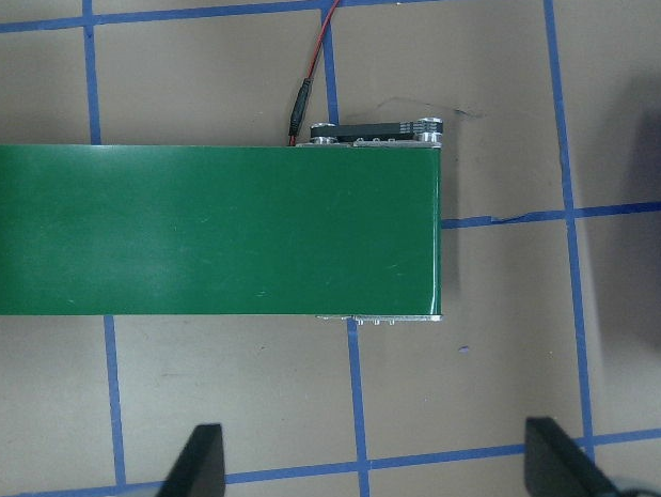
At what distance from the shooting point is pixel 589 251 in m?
0.519

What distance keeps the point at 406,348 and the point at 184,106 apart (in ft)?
1.113

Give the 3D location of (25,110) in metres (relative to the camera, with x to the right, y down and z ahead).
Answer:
(-0.311, -0.140, 0.503)

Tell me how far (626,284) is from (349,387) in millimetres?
313

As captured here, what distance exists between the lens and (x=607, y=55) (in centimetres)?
52.0

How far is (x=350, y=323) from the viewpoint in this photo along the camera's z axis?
0.512 m

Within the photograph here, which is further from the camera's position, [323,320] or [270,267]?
[323,320]

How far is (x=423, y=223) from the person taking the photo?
444 mm

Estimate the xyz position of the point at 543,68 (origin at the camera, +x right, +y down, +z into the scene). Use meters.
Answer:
(0.226, -0.191, 0.518)

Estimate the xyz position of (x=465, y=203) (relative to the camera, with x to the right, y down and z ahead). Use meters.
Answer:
(0.141, -0.047, 0.516)

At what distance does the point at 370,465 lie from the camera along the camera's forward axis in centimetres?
51.1

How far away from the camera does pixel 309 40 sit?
20.14 inches

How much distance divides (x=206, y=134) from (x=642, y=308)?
494 millimetres

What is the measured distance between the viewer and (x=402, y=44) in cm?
51.4

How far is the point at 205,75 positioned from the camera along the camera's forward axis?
50.8 centimetres

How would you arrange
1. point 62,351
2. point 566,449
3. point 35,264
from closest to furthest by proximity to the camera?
point 566,449 → point 35,264 → point 62,351

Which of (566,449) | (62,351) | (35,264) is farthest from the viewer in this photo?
(62,351)

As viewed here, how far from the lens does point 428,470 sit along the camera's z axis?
51.3cm

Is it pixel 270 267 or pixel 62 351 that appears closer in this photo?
pixel 270 267

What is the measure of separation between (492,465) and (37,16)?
26.01 inches

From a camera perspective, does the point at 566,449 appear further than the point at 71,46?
No

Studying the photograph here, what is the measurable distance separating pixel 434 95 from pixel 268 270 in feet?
0.836

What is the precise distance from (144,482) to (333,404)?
0.207 metres
